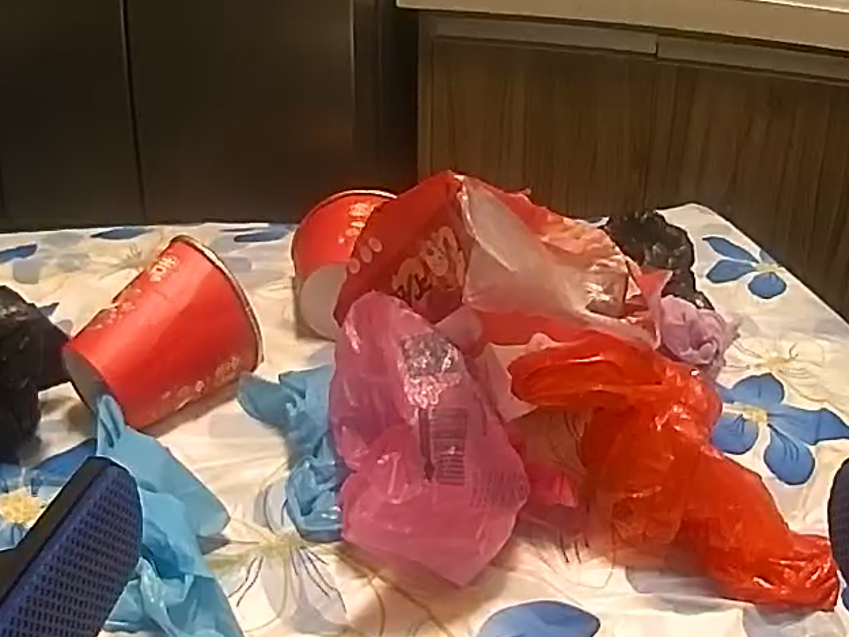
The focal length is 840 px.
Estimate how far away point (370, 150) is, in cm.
108.6
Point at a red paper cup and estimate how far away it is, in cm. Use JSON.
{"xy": [166, 349], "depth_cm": 37.0}
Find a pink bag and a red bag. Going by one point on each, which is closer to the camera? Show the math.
Pink bag: at (423, 461), depth ≈ 26.8 cm
Red bag: at (662, 476), depth ≈ 30.6 cm
Compare the depths: 26.8 < 30.6
Answer: pink bag
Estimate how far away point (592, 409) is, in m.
0.325
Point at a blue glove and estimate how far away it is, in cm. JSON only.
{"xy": [173, 543], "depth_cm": 26.2}
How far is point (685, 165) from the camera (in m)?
1.060
